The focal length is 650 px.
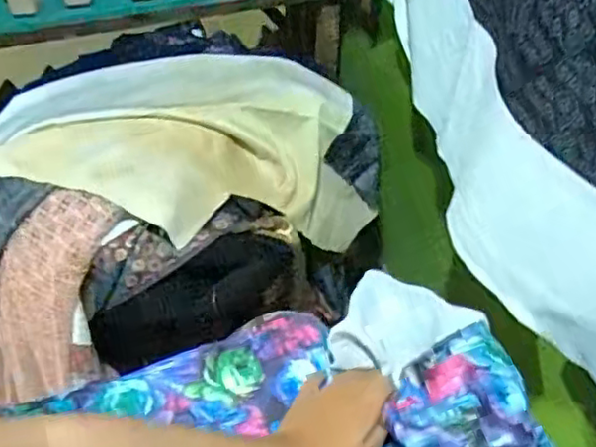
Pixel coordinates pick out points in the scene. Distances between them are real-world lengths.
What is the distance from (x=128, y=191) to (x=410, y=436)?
1.655ft

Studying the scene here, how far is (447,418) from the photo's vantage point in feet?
1.744

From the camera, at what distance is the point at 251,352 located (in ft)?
2.056

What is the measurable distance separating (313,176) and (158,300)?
0.300 meters

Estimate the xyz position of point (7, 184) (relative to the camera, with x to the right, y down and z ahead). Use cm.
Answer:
(-40.5, -5.4, 90.4)

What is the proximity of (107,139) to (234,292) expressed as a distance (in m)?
0.275

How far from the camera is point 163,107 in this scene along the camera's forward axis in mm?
906

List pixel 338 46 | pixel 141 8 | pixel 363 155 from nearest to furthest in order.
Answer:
pixel 363 155 < pixel 141 8 < pixel 338 46

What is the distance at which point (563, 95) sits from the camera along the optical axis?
568 millimetres

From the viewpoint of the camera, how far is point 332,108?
3.358 feet

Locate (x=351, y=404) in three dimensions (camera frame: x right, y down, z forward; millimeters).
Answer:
(45, 153, 543)

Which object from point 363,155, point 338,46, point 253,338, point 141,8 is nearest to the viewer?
point 253,338

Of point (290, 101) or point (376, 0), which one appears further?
point (376, 0)

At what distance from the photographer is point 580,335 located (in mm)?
706

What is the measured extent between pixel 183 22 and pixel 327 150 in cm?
44.9

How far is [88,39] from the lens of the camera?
122.5cm

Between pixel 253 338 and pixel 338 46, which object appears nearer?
pixel 253 338

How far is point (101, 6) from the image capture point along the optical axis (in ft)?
3.914

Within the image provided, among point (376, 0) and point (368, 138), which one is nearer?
point (368, 138)

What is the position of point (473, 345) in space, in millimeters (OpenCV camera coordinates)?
(169, 117, 616)

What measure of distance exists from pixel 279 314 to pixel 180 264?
0.215m

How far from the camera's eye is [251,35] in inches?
54.28

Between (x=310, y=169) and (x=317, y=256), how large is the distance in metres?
0.181
